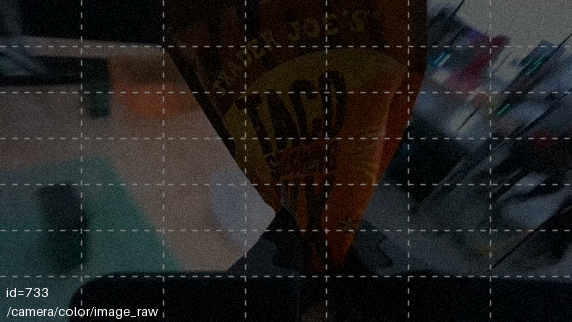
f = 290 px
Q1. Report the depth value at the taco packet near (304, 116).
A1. About 83 millimetres.

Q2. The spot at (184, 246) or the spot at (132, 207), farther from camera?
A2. The spot at (184, 246).

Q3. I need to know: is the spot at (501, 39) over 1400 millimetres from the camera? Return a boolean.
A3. True

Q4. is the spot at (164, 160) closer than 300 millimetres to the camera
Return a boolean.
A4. False

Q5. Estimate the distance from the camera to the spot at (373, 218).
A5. About 2053 millimetres.

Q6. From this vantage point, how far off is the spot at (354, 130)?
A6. About 78 millimetres.

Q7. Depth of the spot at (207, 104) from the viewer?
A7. About 94 millimetres.

